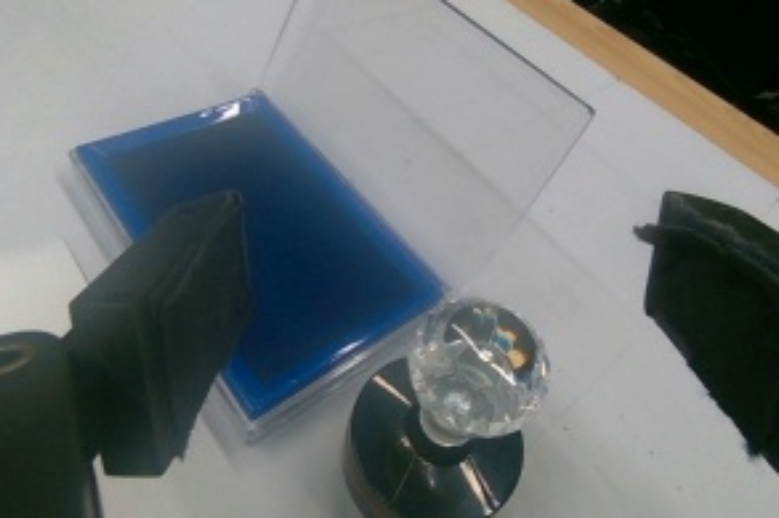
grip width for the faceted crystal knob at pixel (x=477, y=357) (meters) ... 0.03
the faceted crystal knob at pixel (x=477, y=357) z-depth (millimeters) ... 133
